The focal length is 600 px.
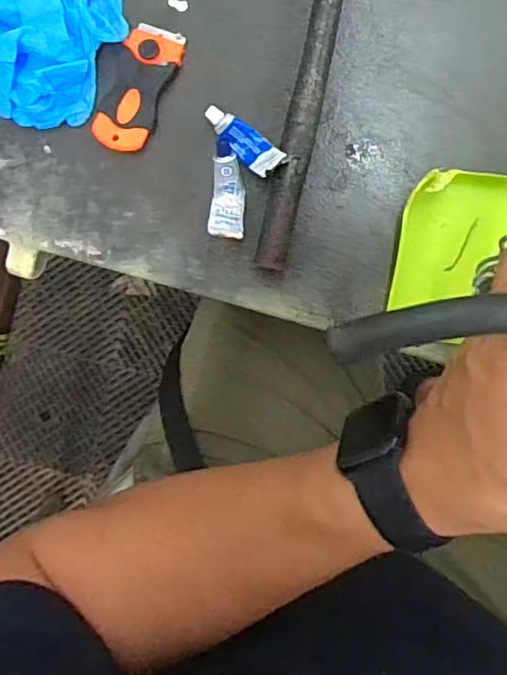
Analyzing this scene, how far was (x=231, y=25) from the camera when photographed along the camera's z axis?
0.409 m

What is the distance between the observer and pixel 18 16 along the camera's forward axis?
39.8 centimetres

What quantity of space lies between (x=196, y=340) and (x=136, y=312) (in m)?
0.550

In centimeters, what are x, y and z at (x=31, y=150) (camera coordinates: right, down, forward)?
(-16.9, -14.3, 43.5)

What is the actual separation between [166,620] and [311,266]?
215mm

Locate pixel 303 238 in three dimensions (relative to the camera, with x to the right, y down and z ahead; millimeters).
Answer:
(35, -72, 413)

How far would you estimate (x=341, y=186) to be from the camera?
41.0cm

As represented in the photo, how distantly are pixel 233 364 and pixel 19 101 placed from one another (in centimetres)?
28.4

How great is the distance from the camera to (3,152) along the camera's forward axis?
44.3 centimetres

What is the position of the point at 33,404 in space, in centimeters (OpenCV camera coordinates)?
(-40.3, 10.5, 116.5)

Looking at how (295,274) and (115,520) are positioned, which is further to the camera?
(295,274)

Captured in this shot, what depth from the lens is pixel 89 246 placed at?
1.438 ft

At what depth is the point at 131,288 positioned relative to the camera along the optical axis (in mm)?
1093

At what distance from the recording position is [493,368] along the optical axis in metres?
0.255

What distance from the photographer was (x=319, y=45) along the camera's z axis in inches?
14.67

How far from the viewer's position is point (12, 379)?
116.1 centimetres

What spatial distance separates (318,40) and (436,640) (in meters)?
0.391

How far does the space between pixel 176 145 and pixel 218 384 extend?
225mm

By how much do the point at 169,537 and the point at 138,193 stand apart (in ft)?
0.728
